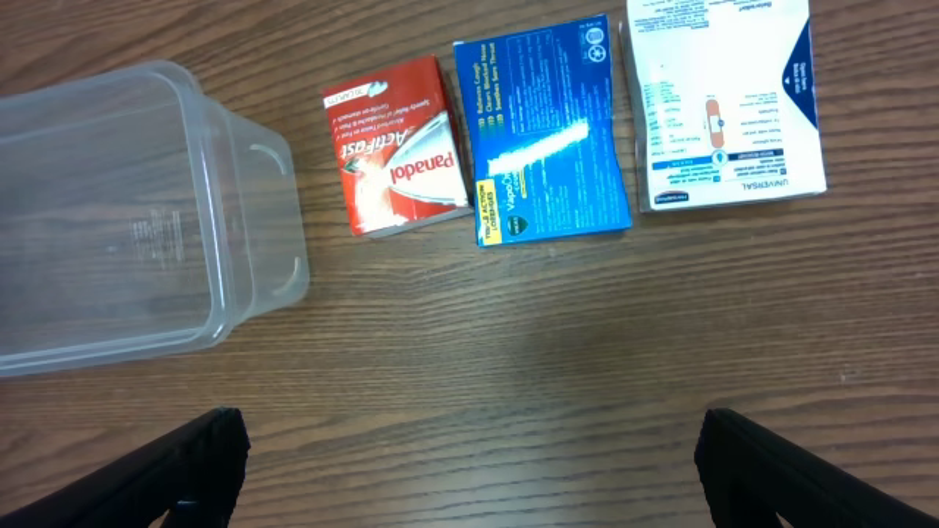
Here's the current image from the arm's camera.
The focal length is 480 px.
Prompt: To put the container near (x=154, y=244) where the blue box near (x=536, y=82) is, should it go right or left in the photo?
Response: right

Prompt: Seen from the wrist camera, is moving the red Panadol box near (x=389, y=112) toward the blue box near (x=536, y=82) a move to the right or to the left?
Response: right

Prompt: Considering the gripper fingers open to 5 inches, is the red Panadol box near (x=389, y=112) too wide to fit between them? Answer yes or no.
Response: no

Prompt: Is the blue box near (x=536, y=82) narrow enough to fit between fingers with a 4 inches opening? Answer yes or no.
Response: yes

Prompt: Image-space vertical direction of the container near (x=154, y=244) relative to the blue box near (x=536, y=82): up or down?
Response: down

